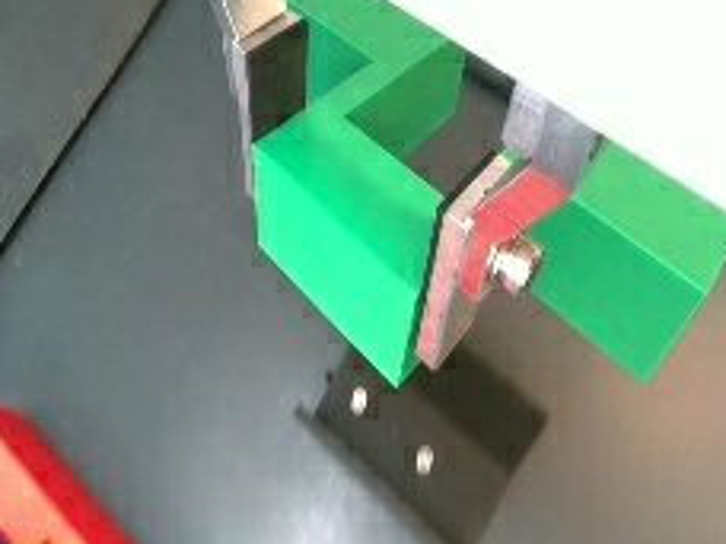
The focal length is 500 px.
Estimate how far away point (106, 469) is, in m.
0.357
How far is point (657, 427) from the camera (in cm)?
30.8
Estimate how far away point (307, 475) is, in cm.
33.5
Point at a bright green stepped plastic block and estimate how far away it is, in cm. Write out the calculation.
Pixel: (342, 211)
Endpoints: (256, 160), (436, 189)
Size in pixels = √((436 - 256)² + (189 - 160)²) = 182 px
True size ≈ 5.6 cm
Distance from the camera = focal length × true size / size in pixels = 500 × 5.6 / 182 = 15.4 cm
